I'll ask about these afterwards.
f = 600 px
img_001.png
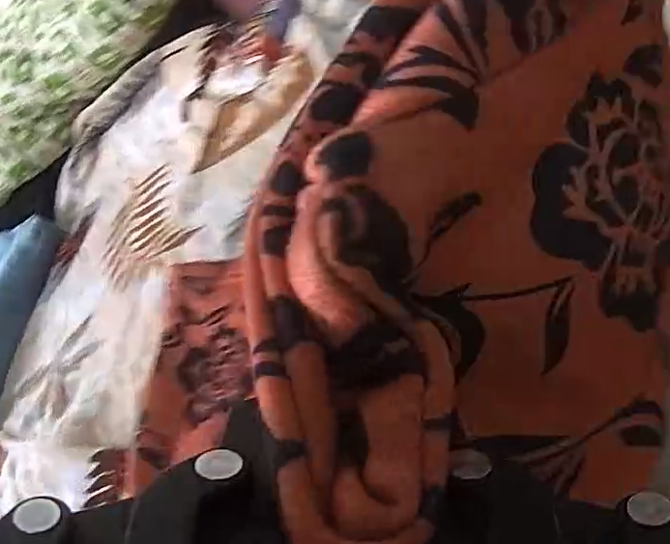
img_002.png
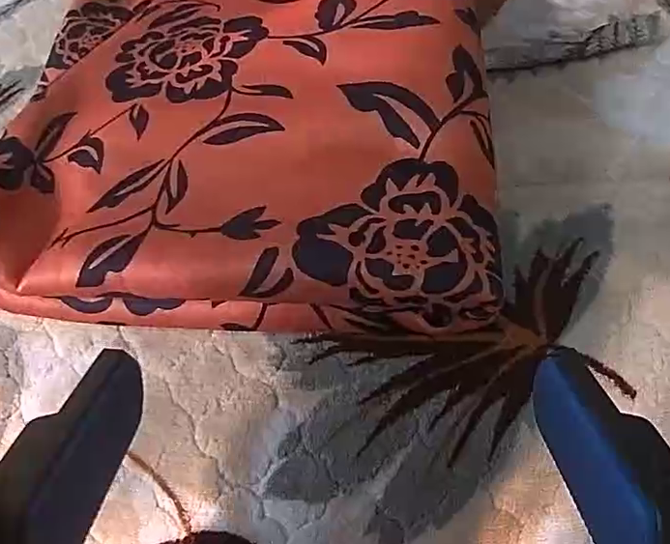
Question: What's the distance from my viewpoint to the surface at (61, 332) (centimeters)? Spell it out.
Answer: Twenty-six centimetres.

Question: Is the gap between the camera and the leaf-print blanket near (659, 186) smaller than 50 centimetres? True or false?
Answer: True.

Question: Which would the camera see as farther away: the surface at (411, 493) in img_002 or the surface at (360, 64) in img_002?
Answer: The surface at (360, 64) in img_002.

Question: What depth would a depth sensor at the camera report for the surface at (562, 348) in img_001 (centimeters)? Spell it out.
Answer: Twelve centimetres.

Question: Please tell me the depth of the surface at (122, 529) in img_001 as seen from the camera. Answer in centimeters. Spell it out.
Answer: Seven centimetres.

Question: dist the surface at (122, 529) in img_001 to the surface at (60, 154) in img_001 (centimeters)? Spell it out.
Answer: Seventy-nine centimetres.

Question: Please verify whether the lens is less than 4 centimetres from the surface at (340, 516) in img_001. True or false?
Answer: False.

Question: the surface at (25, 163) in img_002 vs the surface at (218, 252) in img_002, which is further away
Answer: The surface at (25, 163) in img_002.

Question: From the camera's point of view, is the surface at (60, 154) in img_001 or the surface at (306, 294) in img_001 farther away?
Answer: The surface at (60, 154) in img_001.

